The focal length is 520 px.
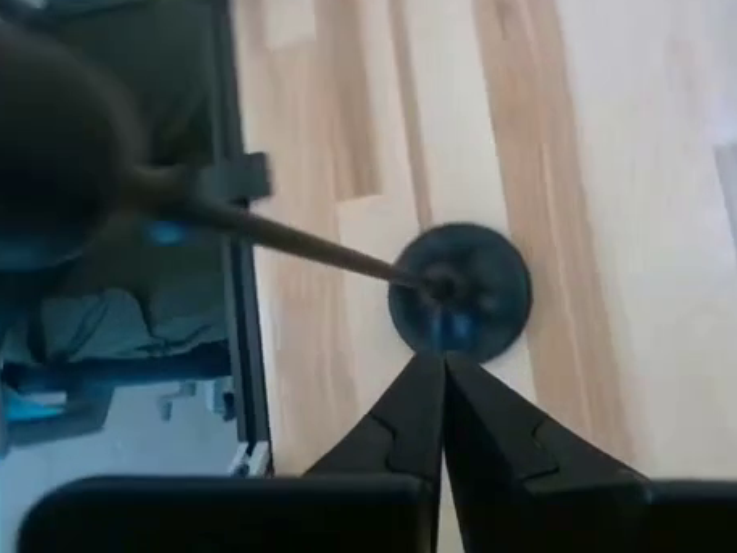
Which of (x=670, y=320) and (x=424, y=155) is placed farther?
(x=424, y=155)

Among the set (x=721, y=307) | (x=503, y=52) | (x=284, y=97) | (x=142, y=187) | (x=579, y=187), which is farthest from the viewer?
(x=284, y=97)

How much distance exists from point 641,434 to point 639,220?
8.7 centimetres

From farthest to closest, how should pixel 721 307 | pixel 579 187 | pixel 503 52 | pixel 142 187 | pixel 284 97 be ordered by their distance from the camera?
pixel 284 97, pixel 503 52, pixel 579 187, pixel 721 307, pixel 142 187

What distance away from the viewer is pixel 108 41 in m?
0.60

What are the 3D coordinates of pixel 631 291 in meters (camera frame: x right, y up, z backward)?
(0.107, -0.006, -0.209)

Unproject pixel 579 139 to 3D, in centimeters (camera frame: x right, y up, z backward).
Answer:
(9.4, 6.1, -22.9)

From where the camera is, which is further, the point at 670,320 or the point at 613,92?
the point at 613,92

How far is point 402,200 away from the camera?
265 millimetres

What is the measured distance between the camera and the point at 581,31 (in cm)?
23.7

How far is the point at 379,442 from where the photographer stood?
0.216ft

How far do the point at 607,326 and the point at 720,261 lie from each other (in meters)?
0.05

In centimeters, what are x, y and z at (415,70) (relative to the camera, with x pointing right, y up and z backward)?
(2.5, 10.7, -27.2)

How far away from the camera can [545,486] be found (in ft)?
0.18

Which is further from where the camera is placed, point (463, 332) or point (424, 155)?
point (424, 155)

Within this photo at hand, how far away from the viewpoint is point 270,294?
0.949 ft

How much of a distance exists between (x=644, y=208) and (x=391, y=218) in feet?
0.38

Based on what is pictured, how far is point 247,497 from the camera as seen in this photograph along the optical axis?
3.5 centimetres

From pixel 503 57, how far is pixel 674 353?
0.511 feet

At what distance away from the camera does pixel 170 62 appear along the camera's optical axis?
0.58m

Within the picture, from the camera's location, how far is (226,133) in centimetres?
32.1

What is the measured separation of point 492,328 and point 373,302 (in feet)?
0.21

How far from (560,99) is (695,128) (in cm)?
5.8
